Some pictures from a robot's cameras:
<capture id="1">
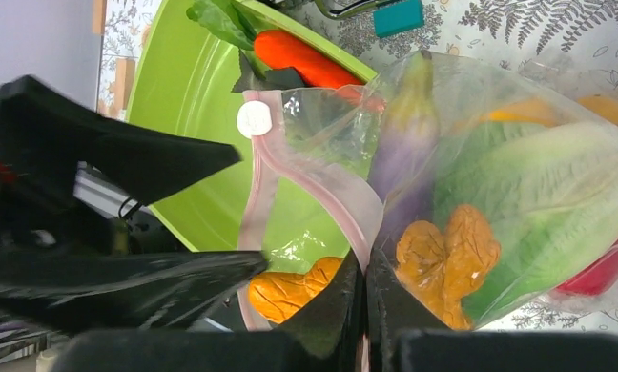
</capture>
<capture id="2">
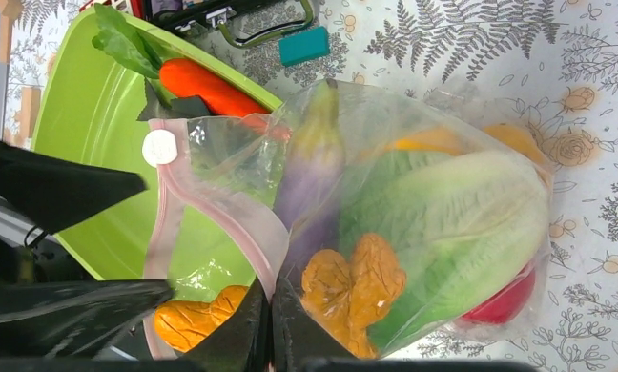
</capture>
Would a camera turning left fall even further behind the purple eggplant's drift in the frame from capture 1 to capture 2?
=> No.
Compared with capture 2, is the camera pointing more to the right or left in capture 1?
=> Left.
